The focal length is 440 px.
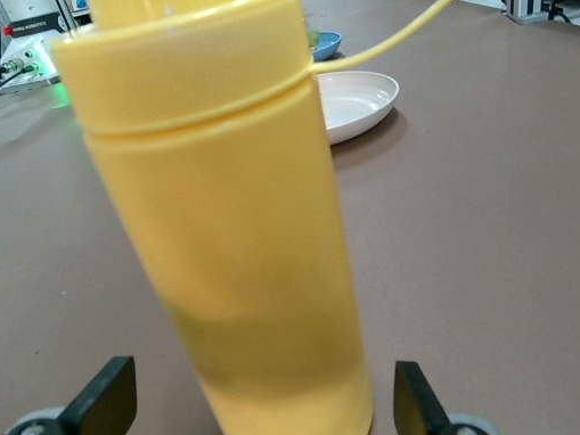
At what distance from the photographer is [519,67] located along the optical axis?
1.640 feet

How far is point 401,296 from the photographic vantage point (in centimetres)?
23.4

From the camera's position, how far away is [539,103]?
1.328 ft

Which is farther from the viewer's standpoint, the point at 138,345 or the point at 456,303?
the point at 138,345

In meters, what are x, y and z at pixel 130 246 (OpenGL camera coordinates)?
(-0.122, -0.022, -0.340)

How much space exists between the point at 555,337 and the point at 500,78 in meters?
0.38

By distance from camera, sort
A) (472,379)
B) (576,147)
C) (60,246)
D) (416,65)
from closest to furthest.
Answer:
(472,379)
(576,147)
(60,246)
(416,65)

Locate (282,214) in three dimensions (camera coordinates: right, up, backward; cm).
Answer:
(-0.2, 0.1, -10.8)

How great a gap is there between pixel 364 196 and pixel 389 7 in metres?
0.89

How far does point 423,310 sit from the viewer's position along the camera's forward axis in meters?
0.22

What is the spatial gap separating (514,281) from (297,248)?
16.0 centimetres

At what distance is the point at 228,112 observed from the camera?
91mm

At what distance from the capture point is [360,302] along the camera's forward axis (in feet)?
0.78

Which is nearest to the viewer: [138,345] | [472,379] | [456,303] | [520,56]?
[472,379]

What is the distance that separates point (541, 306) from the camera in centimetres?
20.8

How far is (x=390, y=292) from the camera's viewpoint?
239mm

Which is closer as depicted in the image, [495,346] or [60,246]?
[495,346]

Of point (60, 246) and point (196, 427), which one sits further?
point (60, 246)

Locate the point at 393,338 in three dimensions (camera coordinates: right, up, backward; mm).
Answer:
(50, -58, -211)

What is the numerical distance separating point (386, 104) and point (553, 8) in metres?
0.48

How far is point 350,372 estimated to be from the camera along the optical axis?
0.492ft

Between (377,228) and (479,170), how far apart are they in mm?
100

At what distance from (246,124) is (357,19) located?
3.292ft
